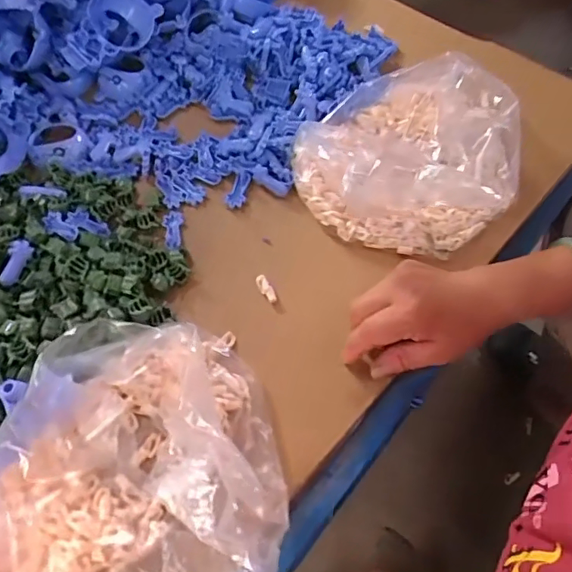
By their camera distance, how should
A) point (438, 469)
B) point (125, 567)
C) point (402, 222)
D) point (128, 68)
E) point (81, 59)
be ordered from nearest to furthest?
point (125, 567) < point (402, 222) < point (81, 59) < point (128, 68) < point (438, 469)

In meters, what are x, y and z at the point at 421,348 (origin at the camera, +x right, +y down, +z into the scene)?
(0.101, 0.046, 0.383)

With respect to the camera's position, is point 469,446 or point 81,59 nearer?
point 81,59

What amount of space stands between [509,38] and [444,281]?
1030mm

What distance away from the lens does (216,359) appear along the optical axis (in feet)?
1.345

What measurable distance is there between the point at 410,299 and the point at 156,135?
0.314 meters

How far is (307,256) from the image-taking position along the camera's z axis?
46.1 centimetres

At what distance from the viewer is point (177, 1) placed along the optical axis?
1.827ft

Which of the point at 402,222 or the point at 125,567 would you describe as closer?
the point at 125,567

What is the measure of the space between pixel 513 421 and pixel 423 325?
51.8 centimetres

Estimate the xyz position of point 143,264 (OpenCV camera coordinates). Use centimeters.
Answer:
(-12.1, -1.9, 44.6)

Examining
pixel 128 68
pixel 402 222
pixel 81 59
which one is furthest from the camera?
pixel 128 68

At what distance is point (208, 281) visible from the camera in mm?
456

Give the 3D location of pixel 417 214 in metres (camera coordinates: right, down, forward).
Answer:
(0.116, -0.063, 0.451)

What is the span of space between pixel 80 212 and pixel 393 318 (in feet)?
0.973

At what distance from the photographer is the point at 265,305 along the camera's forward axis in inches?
17.41

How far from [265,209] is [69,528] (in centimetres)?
29.3

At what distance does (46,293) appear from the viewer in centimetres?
43.5

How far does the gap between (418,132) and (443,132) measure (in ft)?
0.077

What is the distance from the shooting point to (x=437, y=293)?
1.221ft

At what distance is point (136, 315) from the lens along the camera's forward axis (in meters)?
0.412

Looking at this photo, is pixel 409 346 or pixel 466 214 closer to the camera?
pixel 409 346

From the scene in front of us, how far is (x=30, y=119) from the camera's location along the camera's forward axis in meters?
0.515
